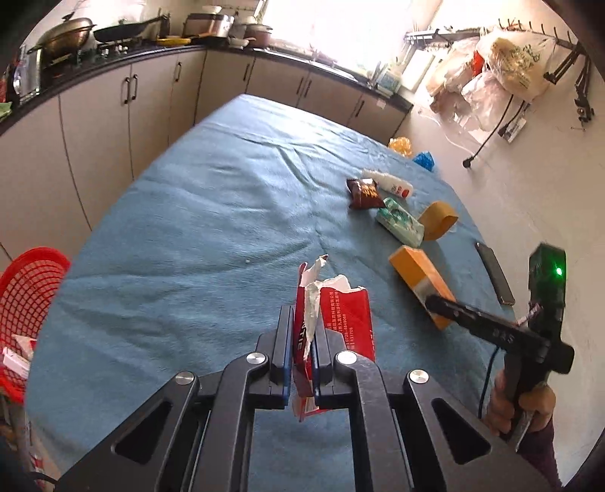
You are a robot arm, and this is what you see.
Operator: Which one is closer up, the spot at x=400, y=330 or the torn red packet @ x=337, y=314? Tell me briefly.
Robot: The torn red packet @ x=337, y=314.
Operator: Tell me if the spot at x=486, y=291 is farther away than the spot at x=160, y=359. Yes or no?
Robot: Yes.
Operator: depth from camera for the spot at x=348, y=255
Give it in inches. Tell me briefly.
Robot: About 9.8 inches from the camera.
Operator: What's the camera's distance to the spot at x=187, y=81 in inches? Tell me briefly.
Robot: The depth is 40.1 inches.
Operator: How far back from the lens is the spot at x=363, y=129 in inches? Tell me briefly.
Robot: Looks like 54.5 inches.
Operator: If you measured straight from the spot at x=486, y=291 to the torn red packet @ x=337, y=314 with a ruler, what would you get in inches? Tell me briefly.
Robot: Roughly 15.6 inches.
